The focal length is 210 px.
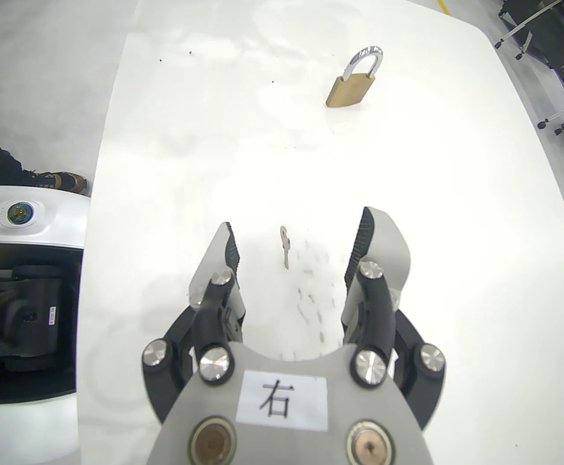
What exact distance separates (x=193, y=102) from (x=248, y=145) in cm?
7.0

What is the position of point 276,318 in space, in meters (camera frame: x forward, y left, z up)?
(0.155, 0.007, -0.075)

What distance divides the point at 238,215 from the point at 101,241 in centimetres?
10.6

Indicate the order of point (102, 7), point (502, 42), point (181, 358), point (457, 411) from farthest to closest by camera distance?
point (502, 42), point (102, 7), point (457, 411), point (181, 358)

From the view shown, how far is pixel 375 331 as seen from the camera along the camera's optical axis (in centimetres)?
6.5

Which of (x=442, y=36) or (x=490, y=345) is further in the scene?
(x=442, y=36)

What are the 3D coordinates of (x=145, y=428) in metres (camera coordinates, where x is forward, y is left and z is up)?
(0.121, 0.093, -0.138)

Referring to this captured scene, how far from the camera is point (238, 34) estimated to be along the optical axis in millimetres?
238

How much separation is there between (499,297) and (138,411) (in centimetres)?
32.5

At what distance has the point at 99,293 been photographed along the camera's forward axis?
140 millimetres

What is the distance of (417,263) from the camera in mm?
190

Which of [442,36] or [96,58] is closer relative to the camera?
[442,36]

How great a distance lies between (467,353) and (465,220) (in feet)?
0.42

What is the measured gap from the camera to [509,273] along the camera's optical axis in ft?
0.69

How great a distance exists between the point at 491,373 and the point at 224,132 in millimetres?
331

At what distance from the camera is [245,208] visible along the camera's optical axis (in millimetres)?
177

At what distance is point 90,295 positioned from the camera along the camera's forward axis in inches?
5.44

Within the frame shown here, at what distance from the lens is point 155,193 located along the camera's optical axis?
0.17 meters

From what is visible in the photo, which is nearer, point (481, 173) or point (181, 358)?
point (181, 358)

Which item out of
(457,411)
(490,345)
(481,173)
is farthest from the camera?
(481,173)

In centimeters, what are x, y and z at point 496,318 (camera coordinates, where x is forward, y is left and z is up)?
(19.1, -20.4, -9.8)

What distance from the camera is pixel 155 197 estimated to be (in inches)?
6.58

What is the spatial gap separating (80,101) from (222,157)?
4.504ft
